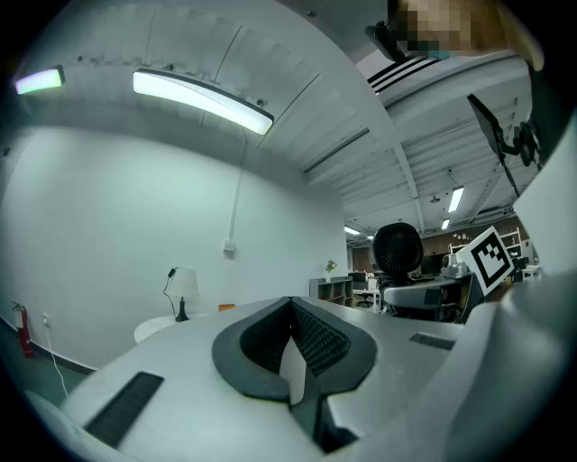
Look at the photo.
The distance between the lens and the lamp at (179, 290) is 0.69 m.
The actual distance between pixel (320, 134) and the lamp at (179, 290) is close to 1.94 m.
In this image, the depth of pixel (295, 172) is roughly 1.91 m.
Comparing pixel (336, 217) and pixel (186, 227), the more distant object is pixel (336, 217).
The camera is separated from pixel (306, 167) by 1.92 m.
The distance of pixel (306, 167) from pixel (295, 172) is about 0.20 m.
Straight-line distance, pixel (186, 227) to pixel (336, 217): 2.22 m.
